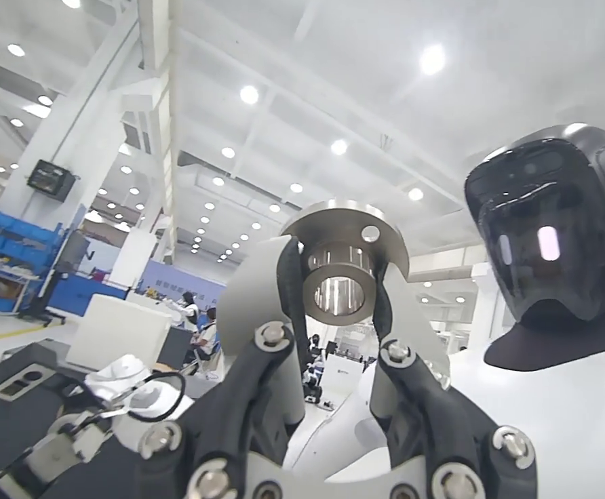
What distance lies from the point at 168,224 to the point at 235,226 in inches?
61.25

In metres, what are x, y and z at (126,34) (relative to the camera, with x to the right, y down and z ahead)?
(-2.696, -3.294, 5.234)

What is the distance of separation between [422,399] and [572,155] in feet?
1.141

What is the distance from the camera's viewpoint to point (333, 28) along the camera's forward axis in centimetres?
387.7

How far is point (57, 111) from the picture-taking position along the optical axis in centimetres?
558.3

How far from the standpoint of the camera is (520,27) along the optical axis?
9.834 feet

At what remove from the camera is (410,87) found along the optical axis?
13.439 feet

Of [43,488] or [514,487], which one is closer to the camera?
[514,487]

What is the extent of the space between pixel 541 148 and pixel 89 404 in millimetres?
617

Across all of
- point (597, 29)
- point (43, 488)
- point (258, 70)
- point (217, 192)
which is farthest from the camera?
point (217, 192)

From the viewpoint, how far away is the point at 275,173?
23.260 ft

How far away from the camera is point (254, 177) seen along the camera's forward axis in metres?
7.354

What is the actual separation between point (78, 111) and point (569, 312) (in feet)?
23.038

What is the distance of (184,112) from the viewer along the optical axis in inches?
252.97

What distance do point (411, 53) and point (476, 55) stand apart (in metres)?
0.726

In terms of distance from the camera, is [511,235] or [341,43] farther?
[341,43]

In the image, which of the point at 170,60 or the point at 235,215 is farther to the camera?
the point at 235,215

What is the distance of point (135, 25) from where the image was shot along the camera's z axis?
5.153 m

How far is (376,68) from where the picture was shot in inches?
161.11

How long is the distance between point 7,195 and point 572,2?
25.319 ft

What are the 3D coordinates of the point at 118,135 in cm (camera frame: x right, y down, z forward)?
(-331.0, -205.1, 617.9)

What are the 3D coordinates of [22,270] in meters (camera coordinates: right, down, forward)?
(-4.574, 0.334, 5.481)

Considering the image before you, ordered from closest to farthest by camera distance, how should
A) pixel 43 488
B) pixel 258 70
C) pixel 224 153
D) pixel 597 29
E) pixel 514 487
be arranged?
pixel 514 487 → pixel 43 488 → pixel 597 29 → pixel 258 70 → pixel 224 153
